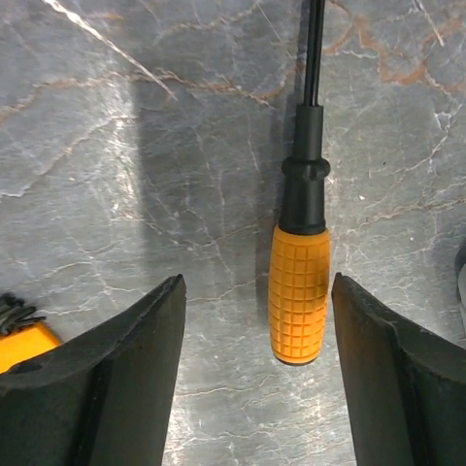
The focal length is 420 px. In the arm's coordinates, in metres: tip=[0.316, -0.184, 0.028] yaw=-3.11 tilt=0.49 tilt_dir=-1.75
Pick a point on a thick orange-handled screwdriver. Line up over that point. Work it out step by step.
Thick orange-handled screwdriver: at (299, 259)
Spot straight below the gripper: (254, 264)
Gap right in the image ~ 0.014 m
Gap up in the image ~ 0.011 m
Image right, in the arm's axes = (cos(yaw), sin(yaw)) = (cos(-3.11), sin(-3.11)) = (-1.000, -0.032)
Image up, in the arm's axes = (-sin(yaw), cos(yaw)) = (0.032, -1.000)
Move = gap right * image right + gap up * image up = 0.014 * (-1.000, -0.032) + 0.011 * (0.032, -1.000) = (-0.014, -0.011) m
Goal = tip + move = (0.316, -0.184) + (-0.014, -0.011) = (0.302, -0.195) m
Length of the move = sqrt((-0.014)**2 + (-0.011)**2) = 0.018 m
Lined up already (within 0.02 m)? 0.018 < 0.02, so yes
